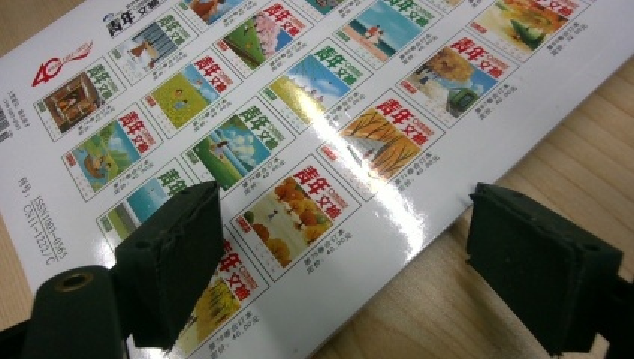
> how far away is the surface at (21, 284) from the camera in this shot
about 11 cm
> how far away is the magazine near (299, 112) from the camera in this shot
about 11 cm
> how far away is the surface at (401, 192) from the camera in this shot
about 10 cm
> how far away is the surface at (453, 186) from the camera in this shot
about 9 cm
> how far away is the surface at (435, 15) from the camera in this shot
about 12 cm
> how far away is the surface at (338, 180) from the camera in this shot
about 10 cm
